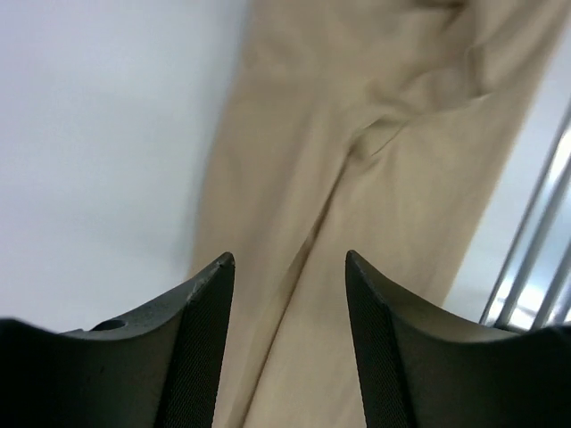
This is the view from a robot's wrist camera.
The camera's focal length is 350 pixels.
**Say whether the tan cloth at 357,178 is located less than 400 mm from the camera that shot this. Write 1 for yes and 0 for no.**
1

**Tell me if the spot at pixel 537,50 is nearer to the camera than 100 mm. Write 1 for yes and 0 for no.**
0

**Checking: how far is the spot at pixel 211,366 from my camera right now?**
106 mm

